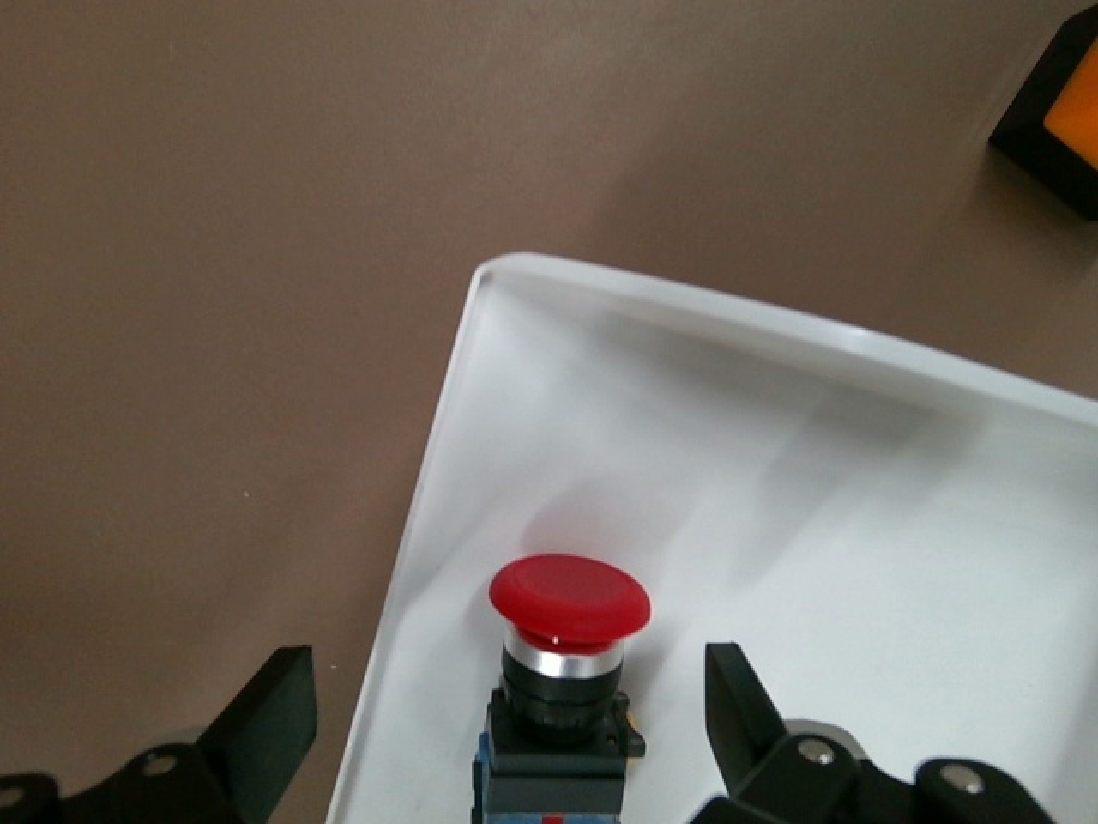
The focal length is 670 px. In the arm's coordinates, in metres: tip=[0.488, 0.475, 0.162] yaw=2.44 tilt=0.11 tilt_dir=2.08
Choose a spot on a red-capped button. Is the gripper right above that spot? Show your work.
Red-capped button: at (570, 603)
Where the gripper would land: (509, 655)
Error right in the image ≈ 0.015 m
Error up in the image ≈ 0.014 m
Image right, in the arm's axes = (cos(yaw), sin(yaw)) = (cos(2.44), sin(2.44)) = (-0.764, 0.645)
Image up, in the arm's axes = (-sin(yaw), cos(yaw)) = (-0.645, -0.764)
Move = error right * image right + error up * image up = 0.015 * (-0.764, 0.645) + 0.014 * (-0.645, -0.764) = (-0.020, -0.001) m
Goal = tip + move = (0.488, 0.475) + (-0.020, -0.001) = (0.468, 0.474) m
Length of the move = sqrt((-0.020)^2 + (-0.001)^2) = 0.02002 m
Lined up (within 0.02 m)? 0.02002 >= 0.02, so no
